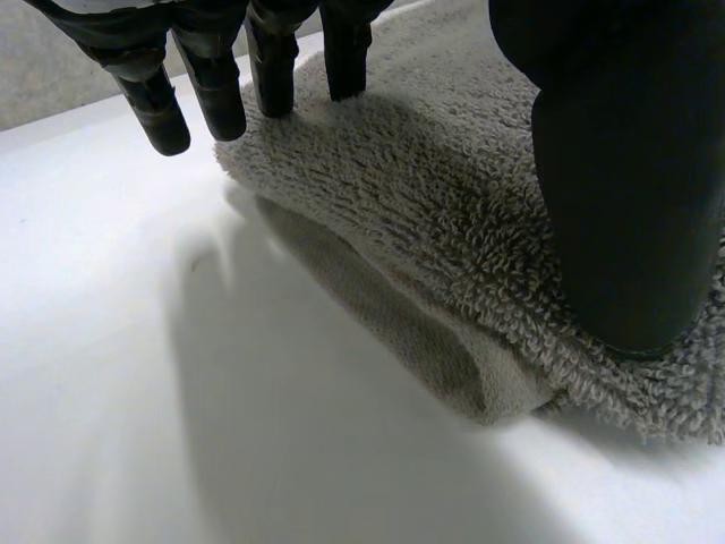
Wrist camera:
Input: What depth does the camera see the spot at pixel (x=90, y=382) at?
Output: Roughly 11.0 inches
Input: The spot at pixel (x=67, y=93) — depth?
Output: Roughly 21.5 inches
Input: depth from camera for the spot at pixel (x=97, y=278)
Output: Roughly 13.8 inches
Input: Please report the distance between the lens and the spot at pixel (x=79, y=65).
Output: Roughly 21.3 inches
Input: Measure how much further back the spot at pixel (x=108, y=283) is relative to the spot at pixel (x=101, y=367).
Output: Roughly 2.2 inches
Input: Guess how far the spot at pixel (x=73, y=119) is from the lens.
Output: Roughly 22.0 inches
